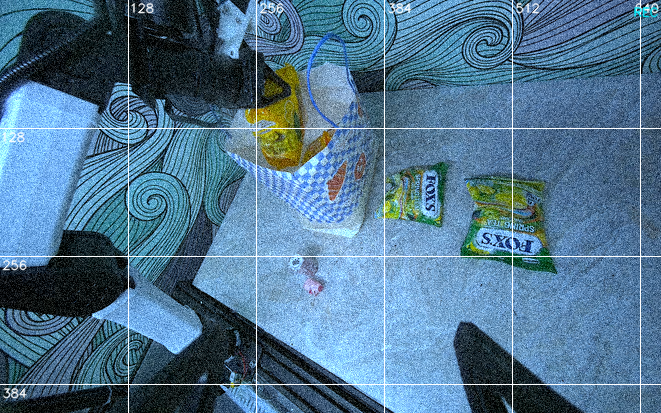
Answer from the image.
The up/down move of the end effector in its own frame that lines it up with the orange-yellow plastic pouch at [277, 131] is 0.9 centimeters up.
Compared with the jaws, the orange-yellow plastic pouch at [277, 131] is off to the left.
